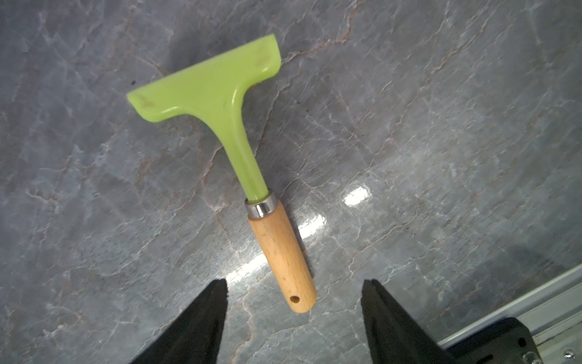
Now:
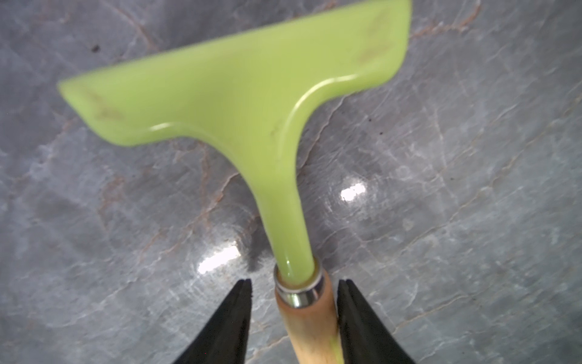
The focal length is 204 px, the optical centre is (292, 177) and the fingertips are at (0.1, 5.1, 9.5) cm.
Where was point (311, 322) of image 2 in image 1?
[269, 226]
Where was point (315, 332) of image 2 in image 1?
[273, 235]
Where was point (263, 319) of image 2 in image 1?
[251, 257]
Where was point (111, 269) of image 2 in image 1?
[144, 226]
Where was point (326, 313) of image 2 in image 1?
[279, 222]
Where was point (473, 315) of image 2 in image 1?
[411, 242]
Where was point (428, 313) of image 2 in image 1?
[374, 243]
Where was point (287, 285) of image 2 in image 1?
[250, 202]
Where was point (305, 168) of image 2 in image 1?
[262, 139]
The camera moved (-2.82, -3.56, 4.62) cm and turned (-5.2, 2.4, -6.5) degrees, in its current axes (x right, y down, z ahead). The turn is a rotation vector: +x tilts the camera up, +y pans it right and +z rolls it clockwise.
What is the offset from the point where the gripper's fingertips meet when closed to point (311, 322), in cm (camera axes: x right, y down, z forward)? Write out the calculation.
In image 1: (269, 226)
Lens distortion: small
With the camera's turn undone = (269, 226) rotated by (5.2, -2.4, 6.5) degrees = (256, 204)
Disparity in y = 204 - 322 = -118 px
Pixels from centre = 204 - 177 = 27 px
Depth = (focal length × move down - pixels from centre × move ahead) / disparity = (204 × (-3.56) - 27 × 4.62) / (-118) = (-726.24 - 124.74) / (-118) = -850.98 / (-118) = 7.2 cm
Right of the camera ≈ 0.7 cm
Down from the camera ≈ 4.8 cm
Offset = (right, down, depth) - fingertips = (0.7, 4.8, 7.2) - (0.1, 5.1, 9.5) = (0.6, -0.3, -2.3) cm
Between the fingers? maybe
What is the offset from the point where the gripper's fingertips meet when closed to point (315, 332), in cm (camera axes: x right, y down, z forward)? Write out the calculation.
In image 1: (273, 235)
Lens distortion: small
With the camera's turn undone = (273, 235) rotated by (5.2, -2.4, 6.5) degrees = (260, 213)
Disparity in y = 213 - 332 = -119 px
Pixels from centre = 213 - 177 = 36 px
Depth = (focal length × move down - pixels from centre × move ahead) / disparity = (204 × (-3.56) - 36 × 4.62) / (-119) = (-726.24 - 166.32) / (-119) = -892.56 / (-119) = 7.5 cm
Right of the camera ≈ 0.8 cm
Down from the camera ≈ 5.3 cm
Offset = (right, down, depth) - fingertips = (0.8, 5.3, 7.5) - (0.1, 5.1, 9.5) = (0.7, 0.2, -2.0) cm
Between the fingers? yes
